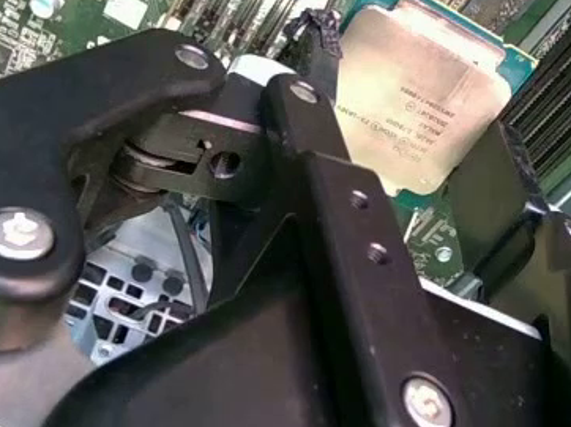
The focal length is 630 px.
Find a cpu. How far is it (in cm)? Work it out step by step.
Location: (425, 95)
Endpoints: (342, 50), (482, 134)
Span in pixels = √((482 - 342)² + (134 - 50)²) = 163 px
Physical span ≈ 4.1 cm
Distance = focal length · physical span / span in pixels = 630 · 4.1 / 163 = 15.8 cm
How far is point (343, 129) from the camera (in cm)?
15.5
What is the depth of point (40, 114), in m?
0.08
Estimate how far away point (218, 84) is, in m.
0.11
